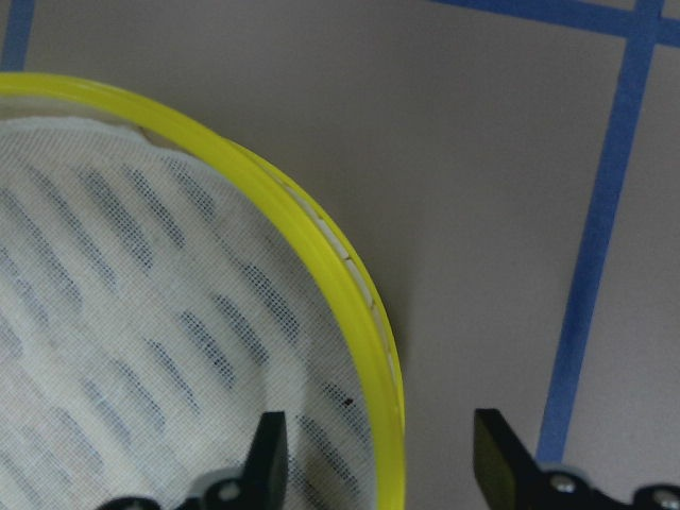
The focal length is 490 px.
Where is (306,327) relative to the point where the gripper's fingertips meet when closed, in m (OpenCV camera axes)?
(-0.024, -0.035, 0.002)

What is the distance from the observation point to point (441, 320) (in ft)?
0.599

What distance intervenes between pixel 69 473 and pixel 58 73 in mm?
149

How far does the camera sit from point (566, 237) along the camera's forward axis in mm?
179

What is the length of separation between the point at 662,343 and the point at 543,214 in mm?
64

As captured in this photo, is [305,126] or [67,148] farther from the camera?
[305,126]

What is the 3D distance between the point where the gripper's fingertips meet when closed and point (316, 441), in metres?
0.021

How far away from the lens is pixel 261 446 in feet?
0.428

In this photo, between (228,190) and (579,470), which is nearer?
(228,190)

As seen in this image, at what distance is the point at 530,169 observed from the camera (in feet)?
0.588

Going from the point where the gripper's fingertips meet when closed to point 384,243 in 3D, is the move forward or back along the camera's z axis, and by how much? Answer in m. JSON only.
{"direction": "forward", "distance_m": 0.024}

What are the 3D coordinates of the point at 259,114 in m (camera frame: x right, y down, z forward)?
(-0.033, -0.052, 0.186)

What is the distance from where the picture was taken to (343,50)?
0.183 metres

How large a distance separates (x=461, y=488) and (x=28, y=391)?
160mm

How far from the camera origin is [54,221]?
0.549ft

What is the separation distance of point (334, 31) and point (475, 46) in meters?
0.052

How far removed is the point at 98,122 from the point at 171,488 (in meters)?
0.122

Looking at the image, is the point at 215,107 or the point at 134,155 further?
the point at 215,107

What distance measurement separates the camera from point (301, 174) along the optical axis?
0.607 feet

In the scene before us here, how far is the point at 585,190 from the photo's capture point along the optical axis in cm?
17.8

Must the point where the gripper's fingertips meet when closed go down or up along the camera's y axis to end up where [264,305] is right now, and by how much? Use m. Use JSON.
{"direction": "up", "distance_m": 0.042}

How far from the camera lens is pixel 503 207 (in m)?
0.180

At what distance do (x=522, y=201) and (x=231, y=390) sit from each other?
123 mm

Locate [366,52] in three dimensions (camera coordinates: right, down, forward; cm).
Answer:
(0.7, -7.4, 18.2)

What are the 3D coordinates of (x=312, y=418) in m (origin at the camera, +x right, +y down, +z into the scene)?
(-0.011, 0.055, 0.162)
